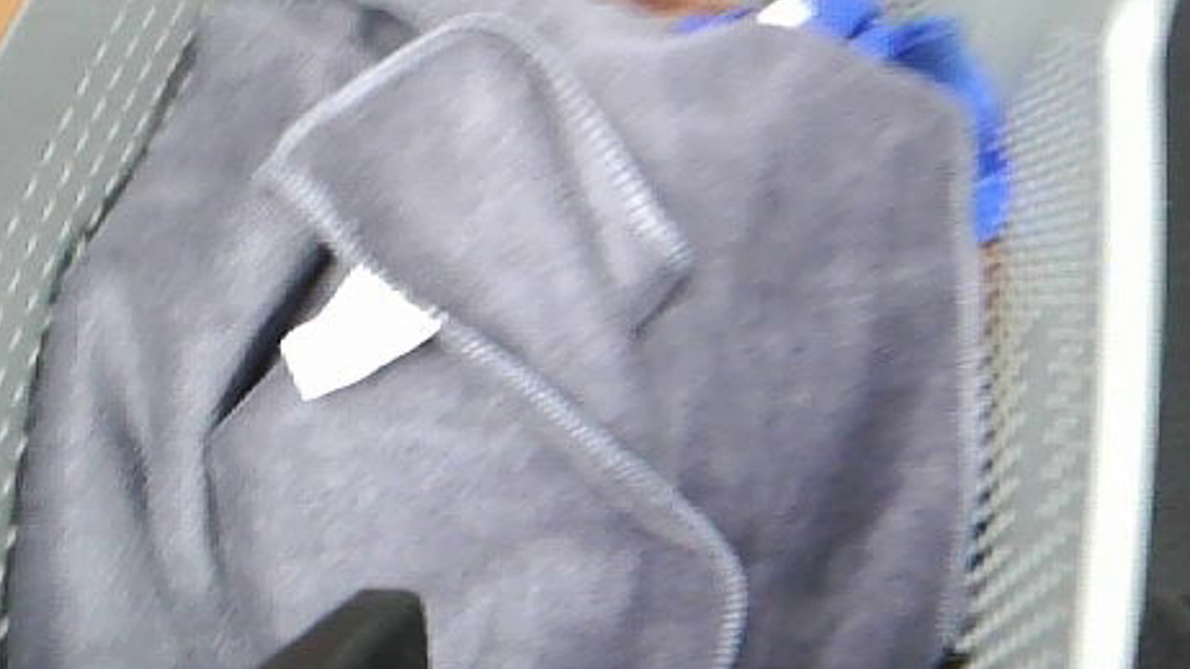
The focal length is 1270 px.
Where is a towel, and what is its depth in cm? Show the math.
Pixel: (485, 487)
Endpoints: (31, 414), (962, 593)
Size in the image = √((962 - 31)² + (593 - 414)²) = 948 px
Actual size ≈ 24.6 cm
Depth = focal length × actual size / size in the image = 1270 × 24.6 / 948 = 33.0 cm
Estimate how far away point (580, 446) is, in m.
0.314
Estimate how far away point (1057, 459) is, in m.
0.315
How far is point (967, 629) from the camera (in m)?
0.364
